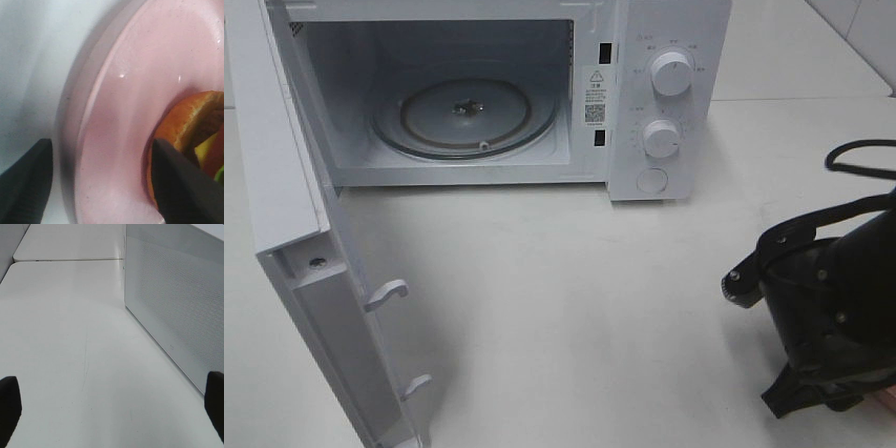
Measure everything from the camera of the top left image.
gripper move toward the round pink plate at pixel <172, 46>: 5.1 cm to the right, then 3.3 cm up, then 8.6 cm forward
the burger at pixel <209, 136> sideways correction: 6.6 cm to the right
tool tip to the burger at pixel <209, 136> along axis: 3.9 cm
